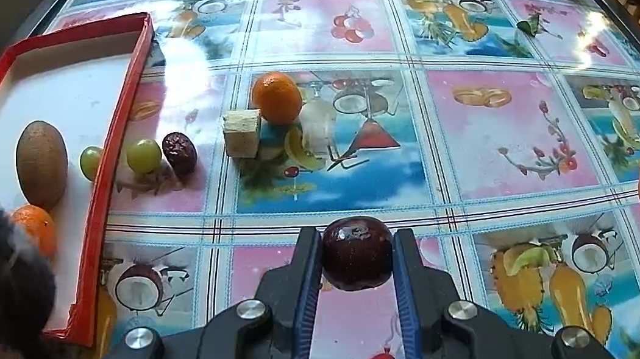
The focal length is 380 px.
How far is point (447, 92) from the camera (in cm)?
29.0
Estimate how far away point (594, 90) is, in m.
0.309
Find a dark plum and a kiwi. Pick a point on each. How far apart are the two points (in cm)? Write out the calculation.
Dark plum: at (358, 252), depth: about 11.6 cm
Kiwi: at (42, 164), depth: about 18.0 cm
Offset in the image plane: about 20.5 cm
Depth offset = 18.0 - 11.6 = 6.4 cm
Straight-line distance = sqrt(offset in the image plane^2 + depth offset^2) = sqrt(20.5^2 + 6.4^2) = 21.5 cm
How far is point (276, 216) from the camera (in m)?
0.216
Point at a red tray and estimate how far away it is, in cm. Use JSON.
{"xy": [114, 120], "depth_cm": 21.5}
